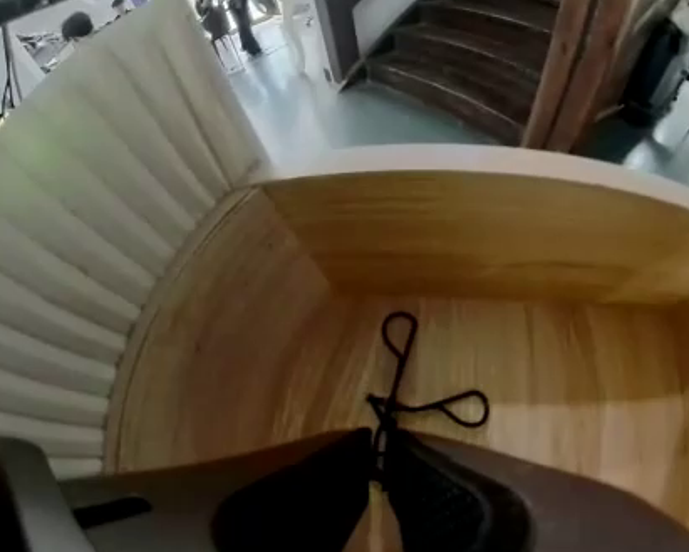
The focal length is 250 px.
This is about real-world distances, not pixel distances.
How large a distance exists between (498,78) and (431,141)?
0.429 metres

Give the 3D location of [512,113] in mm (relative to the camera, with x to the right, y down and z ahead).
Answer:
(646, -683, 803)

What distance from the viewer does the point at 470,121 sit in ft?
3.079

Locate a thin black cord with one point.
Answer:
(391, 408)

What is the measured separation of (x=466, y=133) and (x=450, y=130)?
7.5 cm

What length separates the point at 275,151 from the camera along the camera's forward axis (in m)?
1.209

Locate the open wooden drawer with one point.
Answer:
[517, 237]

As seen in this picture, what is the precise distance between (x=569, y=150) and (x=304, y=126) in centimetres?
116.5

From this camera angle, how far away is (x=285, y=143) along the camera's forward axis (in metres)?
1.214

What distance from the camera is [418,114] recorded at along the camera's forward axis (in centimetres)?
106.0

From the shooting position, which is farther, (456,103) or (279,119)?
(279,119)

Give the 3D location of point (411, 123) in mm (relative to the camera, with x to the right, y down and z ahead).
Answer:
(285, -705, 1050)

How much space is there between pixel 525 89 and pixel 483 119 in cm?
22.8

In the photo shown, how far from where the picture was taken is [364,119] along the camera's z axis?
1.131 meters

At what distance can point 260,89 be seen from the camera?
1545 millimetres

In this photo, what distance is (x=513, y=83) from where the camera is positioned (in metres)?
0.786

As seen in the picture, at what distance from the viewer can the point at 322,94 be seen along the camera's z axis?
1309 mm
